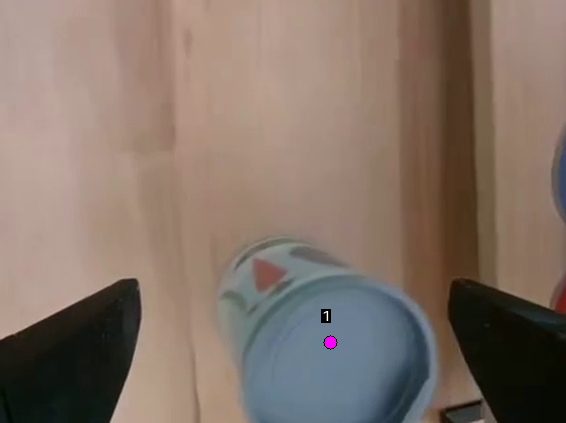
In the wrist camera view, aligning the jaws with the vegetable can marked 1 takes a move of 0.4in to the right and 1.1in down.
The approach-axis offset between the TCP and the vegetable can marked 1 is 0.7in.
